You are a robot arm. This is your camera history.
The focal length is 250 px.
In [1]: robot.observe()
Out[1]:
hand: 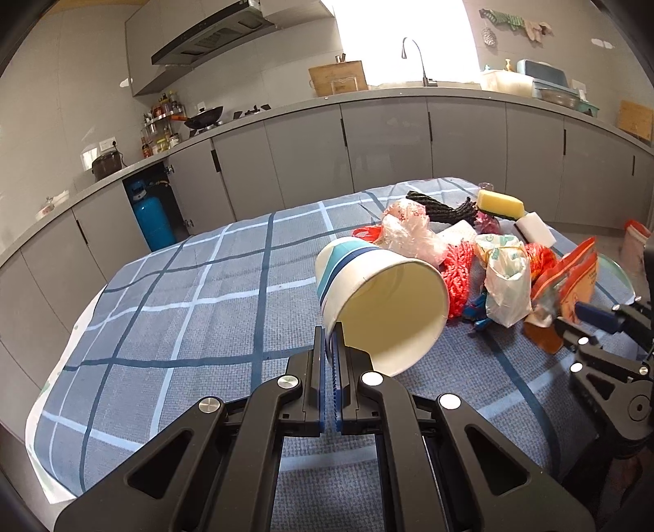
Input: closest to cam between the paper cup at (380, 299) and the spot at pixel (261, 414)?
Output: spot at pixel (261, 414)
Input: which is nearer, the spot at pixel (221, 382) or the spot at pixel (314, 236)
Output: spot at pixel (221, 382)
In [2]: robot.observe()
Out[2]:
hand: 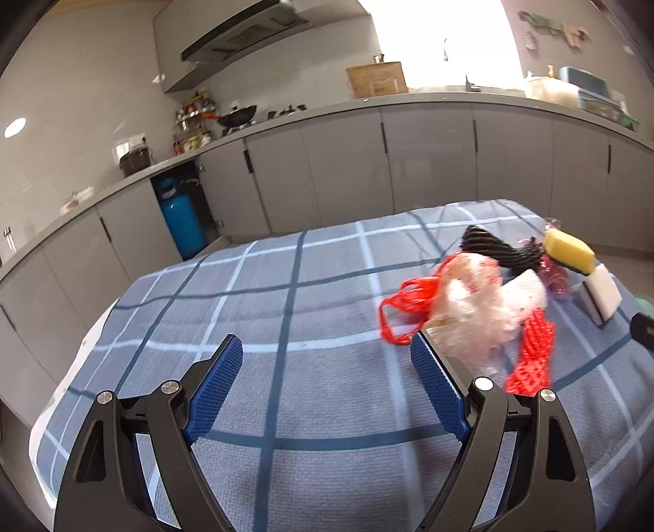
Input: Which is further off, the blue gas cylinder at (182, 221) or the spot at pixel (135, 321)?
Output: blue gas cylinder at (182, 221)
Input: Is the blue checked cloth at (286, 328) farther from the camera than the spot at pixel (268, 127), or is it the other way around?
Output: spot at pixel (268, 127)
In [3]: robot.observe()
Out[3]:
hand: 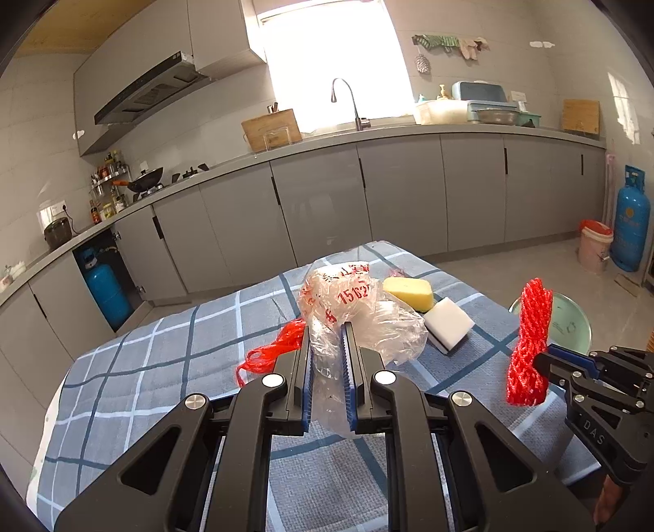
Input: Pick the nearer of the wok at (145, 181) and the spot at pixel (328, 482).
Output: spot at pixel (328, 482)
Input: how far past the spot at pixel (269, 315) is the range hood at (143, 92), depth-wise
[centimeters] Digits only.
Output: 63
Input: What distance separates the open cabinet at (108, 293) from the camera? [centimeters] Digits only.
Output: 129
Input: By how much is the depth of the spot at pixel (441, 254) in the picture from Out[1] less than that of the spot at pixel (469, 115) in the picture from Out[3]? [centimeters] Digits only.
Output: 85
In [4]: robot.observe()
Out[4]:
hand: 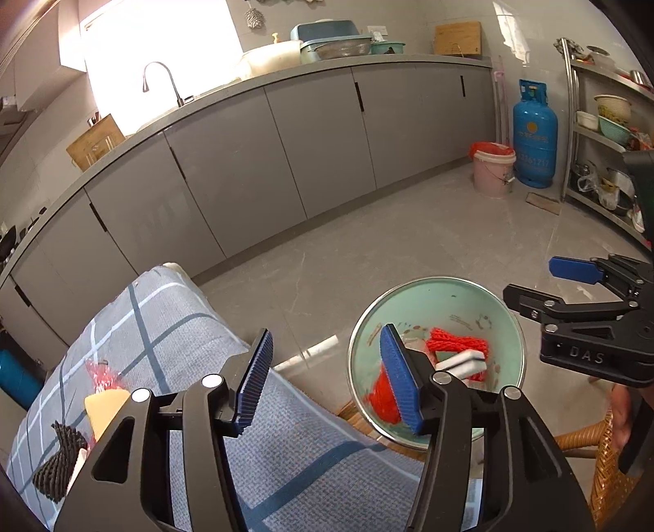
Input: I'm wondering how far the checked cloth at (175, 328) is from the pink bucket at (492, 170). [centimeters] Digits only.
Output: 139
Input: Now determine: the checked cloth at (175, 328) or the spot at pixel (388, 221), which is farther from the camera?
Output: spot at pixel (388, 221)
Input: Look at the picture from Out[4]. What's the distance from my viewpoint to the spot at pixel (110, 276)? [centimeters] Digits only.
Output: 87
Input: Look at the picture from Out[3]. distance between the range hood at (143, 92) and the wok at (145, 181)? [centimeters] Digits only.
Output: 66
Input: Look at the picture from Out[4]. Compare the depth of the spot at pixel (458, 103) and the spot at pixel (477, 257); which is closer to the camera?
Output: spot at pixel (477, 257)
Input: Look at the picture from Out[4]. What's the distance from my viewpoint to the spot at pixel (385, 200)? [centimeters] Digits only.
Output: 131
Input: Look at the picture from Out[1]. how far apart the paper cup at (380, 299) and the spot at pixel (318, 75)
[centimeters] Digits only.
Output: 171
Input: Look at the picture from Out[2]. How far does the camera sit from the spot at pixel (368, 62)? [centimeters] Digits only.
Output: 124
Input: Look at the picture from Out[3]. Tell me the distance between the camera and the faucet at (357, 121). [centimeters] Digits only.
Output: 138
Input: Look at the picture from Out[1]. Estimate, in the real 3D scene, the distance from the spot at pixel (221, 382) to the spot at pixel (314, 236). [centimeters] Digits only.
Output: 26
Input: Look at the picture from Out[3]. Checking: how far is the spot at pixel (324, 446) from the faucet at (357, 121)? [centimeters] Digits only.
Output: 161
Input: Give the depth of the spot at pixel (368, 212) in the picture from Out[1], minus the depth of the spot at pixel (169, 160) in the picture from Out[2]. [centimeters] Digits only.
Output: -85
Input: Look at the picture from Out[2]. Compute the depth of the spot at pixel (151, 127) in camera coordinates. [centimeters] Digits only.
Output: 149
